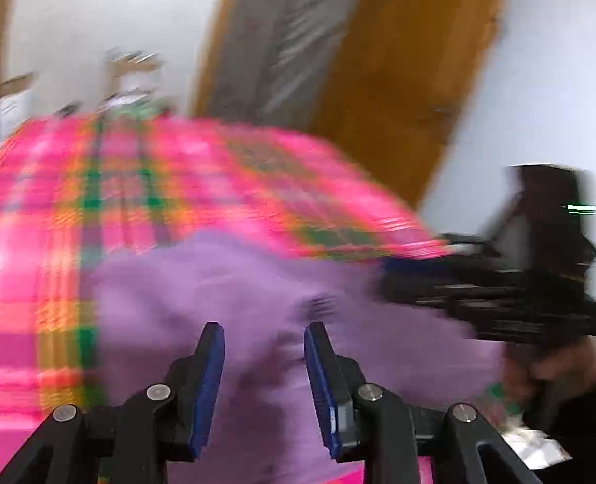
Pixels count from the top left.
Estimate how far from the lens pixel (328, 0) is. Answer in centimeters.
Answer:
Somewhere near 153.9 centimeters.
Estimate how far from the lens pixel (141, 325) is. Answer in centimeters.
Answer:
Somewhere near 19.8 centimeters.
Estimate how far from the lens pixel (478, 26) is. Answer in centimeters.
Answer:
Somewhere near 87.9 centimeters.
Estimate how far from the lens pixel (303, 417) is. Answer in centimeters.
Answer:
Somewhere near 18.8 centimeters.
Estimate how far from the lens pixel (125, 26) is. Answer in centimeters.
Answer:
Somewhere near 97.2 centimeters.
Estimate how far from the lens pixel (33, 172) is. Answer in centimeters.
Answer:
Somewhere near 31.5 centimeters.
